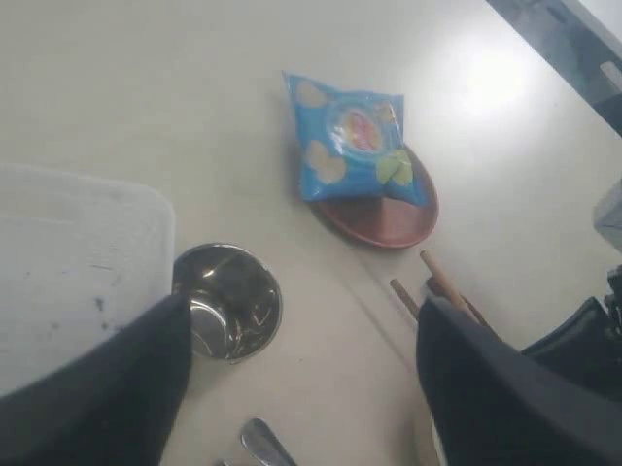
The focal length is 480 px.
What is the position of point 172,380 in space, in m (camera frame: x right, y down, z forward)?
(-0.030, 0.036, 0.104)

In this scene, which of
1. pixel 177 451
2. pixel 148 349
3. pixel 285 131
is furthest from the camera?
pixel 285 131

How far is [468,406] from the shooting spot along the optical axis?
3.54 inches

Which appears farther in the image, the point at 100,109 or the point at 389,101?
the point at 389,101

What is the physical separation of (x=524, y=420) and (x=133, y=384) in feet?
0.21

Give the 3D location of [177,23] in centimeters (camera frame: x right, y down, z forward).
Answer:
(-13.0, -18.6, 47.6)

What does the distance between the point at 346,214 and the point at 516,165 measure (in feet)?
0.98

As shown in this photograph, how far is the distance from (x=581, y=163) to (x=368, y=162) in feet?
1.42

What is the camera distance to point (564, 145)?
69.0 cm

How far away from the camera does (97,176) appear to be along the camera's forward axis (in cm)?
35.2

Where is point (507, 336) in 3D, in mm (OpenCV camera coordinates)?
(184, 116, 448)

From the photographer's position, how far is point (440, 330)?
104 millimetres

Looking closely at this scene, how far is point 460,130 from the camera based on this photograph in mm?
591

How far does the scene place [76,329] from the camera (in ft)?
0.96

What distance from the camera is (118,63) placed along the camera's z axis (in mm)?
417

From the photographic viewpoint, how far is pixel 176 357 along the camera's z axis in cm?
10.6

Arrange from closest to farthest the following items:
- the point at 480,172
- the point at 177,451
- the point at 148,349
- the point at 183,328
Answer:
1. the point at 148,349
2. the point at 183,328
3. the point at 177,451
4. the point at 480,172

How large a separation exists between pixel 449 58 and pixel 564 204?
0.818ft

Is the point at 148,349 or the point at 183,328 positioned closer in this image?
the point at 148,349

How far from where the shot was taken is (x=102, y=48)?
418 millimetres

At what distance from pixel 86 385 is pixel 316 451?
28.0 cm

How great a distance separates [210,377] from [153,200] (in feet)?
0.40

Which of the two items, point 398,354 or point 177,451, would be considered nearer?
point 177,451
